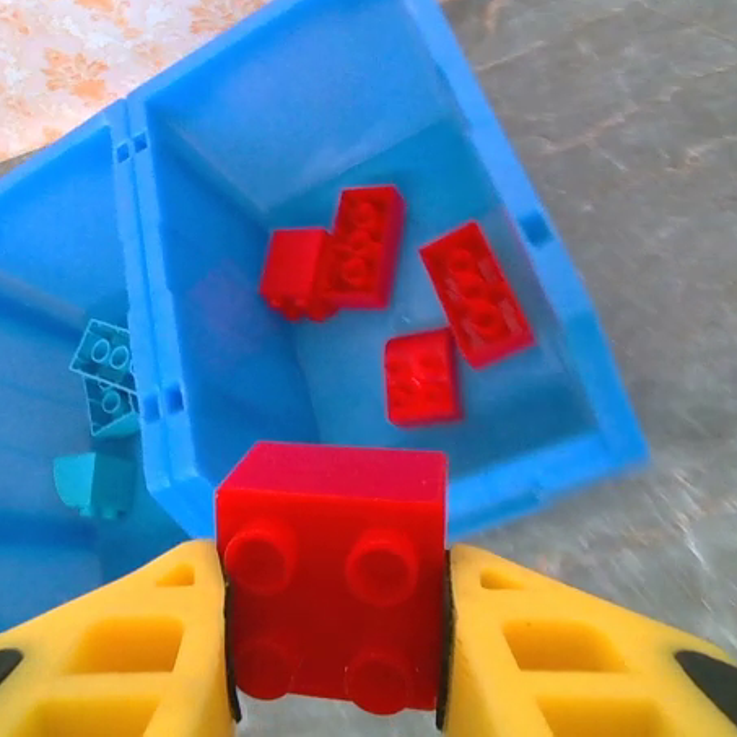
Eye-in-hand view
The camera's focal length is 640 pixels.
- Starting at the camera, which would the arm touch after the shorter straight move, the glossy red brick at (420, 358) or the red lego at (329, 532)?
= the red lego
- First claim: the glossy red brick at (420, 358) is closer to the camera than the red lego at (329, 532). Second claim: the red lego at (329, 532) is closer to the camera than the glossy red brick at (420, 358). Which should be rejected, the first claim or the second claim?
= the first claim
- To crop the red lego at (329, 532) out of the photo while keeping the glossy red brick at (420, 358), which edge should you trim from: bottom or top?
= bottom
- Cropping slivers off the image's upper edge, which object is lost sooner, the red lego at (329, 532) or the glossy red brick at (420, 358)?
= the glossy red brick
